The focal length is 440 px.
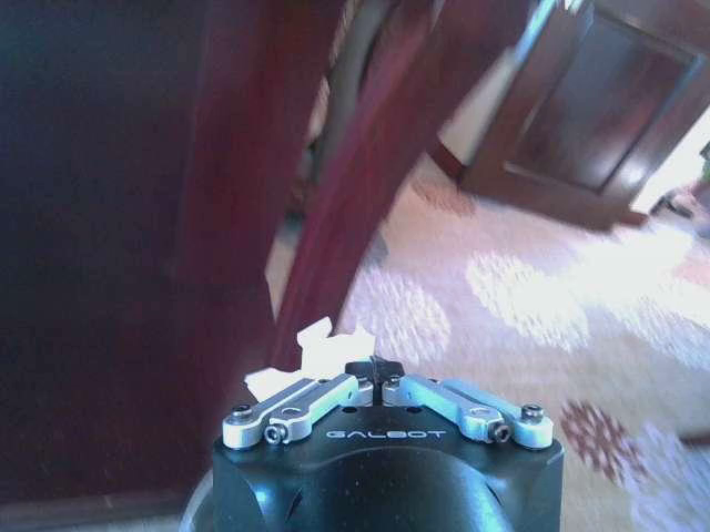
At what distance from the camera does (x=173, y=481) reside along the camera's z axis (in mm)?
526

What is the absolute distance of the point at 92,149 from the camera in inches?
22.88

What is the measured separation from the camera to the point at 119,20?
0.517 meters

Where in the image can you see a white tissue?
[313,346]

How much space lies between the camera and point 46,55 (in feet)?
1.682

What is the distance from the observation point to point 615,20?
1.393m

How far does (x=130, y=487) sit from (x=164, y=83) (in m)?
0.505

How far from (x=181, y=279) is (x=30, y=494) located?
36.2 cm

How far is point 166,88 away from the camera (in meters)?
0.569

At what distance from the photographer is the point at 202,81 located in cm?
57.6

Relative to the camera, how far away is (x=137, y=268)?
714 mm

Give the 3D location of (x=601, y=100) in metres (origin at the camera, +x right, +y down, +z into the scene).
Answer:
(0.913, -0.612, 1.563)

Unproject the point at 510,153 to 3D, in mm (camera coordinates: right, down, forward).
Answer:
(610, -439, 1645)
